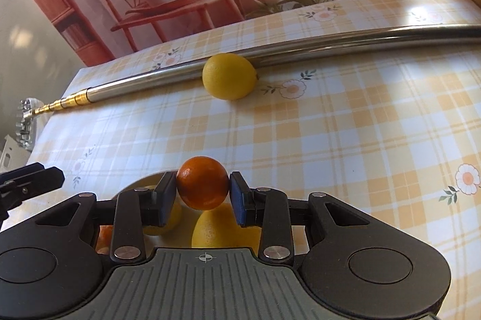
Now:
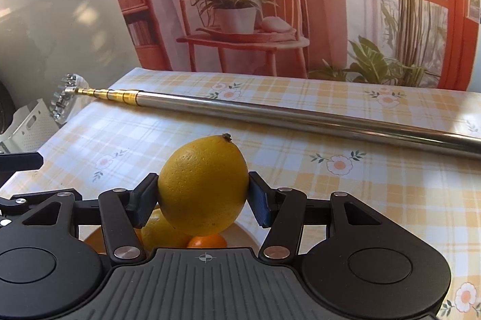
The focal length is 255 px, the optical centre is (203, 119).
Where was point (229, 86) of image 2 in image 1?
[169, 53]
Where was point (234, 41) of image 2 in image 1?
[165, 11]
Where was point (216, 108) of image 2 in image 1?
[160, 77]
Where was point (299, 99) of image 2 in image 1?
[237, 42]
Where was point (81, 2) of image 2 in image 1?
[12, 28]
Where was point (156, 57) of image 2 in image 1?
[97, 53]
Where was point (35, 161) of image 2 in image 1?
moved
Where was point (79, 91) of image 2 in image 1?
[36, 111]
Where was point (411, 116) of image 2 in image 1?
[352, 23]
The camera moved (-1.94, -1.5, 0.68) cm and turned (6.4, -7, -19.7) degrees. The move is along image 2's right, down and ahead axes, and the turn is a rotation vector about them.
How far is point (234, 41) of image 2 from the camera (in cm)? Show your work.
Match in image 1: (165, 11)
Lens distortion: too large to triangulate
Depth by eye ≈ 77.0 cm
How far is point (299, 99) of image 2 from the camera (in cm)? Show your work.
Match in image 1: (237, 42)
Lens distortion: too large to triangulate
Depth by eye ≈ 37.3 cm
